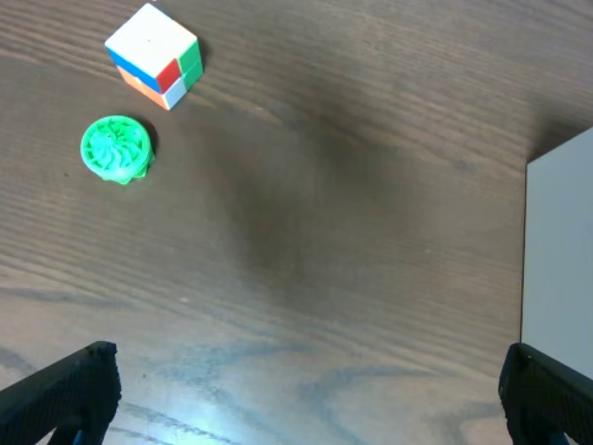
The point at <420, 225> — depth? In inches, please. No need to be exact. Answer in a sentence.
I'd say 14 in.
distance camera the point at <324, 203>
In inches, please. No need to be exact. Tell me briefly.
Around 14 in.
Distance of the point at <53, 69> from the lens? In inches, please. No need to be exact. Tell me briefly.
Roughly 14 in from the viewpoint.
